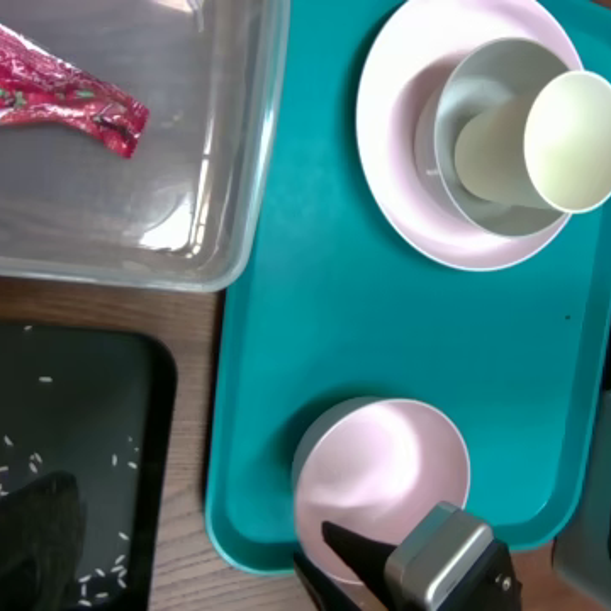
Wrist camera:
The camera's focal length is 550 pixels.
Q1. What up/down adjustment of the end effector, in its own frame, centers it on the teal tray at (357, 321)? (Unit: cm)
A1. down: 10

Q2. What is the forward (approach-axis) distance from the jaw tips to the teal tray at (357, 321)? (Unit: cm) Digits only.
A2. 26

